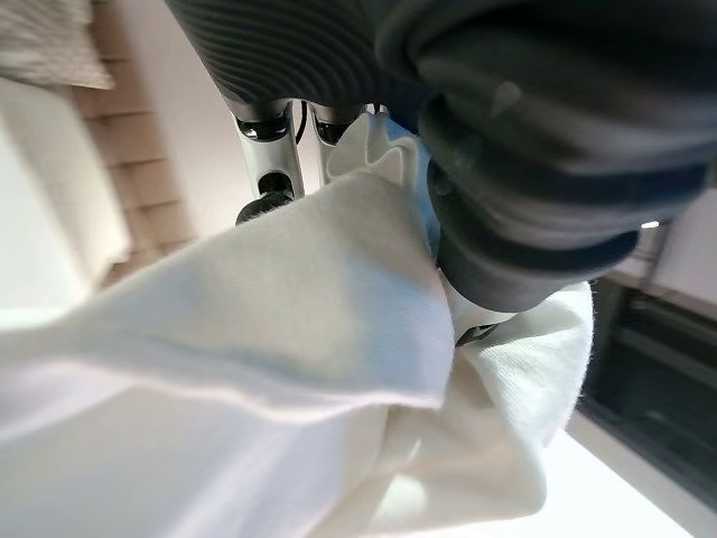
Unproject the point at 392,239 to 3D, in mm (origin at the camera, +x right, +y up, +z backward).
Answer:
(5, 12, -85)

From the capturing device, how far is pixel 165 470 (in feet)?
0.286

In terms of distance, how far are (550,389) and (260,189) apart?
129 millimetres

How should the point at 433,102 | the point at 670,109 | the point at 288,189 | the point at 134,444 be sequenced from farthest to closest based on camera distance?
the point at 288,189 > the point at 134,444 > the point at 433,102 > the point at 670,109

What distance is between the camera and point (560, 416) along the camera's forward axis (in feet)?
0.276

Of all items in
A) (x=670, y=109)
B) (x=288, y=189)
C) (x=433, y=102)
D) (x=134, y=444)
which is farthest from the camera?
(x=288, y=189)

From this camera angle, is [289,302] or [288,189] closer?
[289,302]

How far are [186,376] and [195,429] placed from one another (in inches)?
0.70

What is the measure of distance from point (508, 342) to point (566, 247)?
0.036m

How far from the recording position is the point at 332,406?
3.48 inches

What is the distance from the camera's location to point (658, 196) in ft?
0.137

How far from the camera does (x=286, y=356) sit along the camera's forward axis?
8.9cm

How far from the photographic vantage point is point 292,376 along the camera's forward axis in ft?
0.289

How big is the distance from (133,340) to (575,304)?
109mm

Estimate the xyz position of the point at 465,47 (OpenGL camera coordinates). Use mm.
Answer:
(12, 31, -45)

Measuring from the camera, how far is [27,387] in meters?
0.075

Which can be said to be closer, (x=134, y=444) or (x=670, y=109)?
(x=670, y=109)

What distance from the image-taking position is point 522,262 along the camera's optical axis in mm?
71

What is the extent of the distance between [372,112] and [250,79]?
36mm

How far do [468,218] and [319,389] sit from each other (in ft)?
0.178

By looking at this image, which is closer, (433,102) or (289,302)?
(433,102)

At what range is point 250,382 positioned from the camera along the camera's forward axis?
87mm

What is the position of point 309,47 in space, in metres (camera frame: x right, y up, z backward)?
(-0.012, 0.046, -0.068)
